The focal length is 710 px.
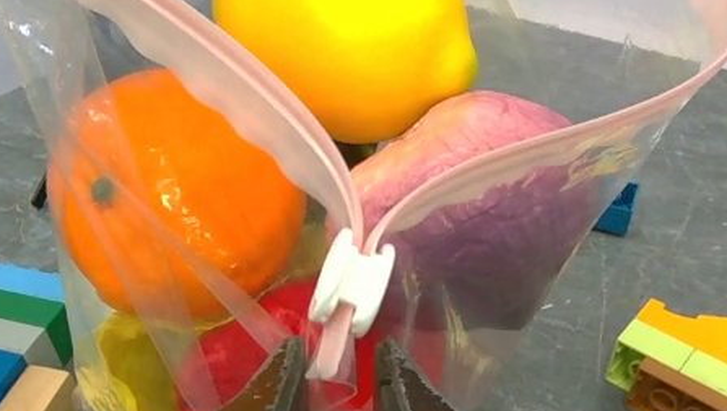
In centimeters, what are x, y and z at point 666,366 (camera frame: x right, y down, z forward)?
(14.2, 7.6, 32.7)

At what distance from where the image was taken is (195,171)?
7.02 inches

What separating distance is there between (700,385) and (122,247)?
268 millimetres

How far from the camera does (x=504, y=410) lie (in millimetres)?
350

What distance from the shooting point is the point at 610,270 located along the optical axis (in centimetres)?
42.9

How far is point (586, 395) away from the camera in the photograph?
1.167 ft

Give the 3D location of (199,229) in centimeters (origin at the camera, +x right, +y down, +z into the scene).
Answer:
(-4.2, 0.6, 17.8)

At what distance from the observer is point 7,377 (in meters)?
0.338

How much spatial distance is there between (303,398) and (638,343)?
265 mm

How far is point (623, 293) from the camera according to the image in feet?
1.357

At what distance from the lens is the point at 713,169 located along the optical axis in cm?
51.0

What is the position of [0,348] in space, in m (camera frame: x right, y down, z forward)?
(-0.187, 0.074, 0.352)

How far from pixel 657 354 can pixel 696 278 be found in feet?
0.361

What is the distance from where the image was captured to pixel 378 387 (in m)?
0.115

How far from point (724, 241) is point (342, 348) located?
398 mm

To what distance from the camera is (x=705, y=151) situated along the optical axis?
528 mm
